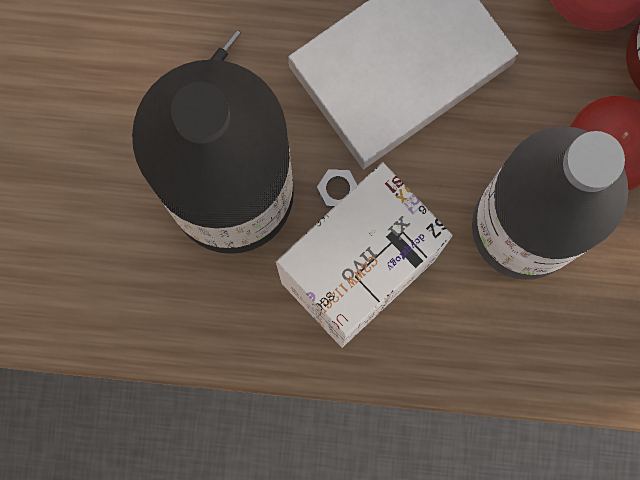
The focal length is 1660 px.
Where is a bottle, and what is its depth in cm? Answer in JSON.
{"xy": [216, 154], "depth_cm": 89.5}
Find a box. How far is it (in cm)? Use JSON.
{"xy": [362, 254], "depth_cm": 100.3}
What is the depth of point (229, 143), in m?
0.895
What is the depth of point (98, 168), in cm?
117.6
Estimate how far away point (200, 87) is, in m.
0.867
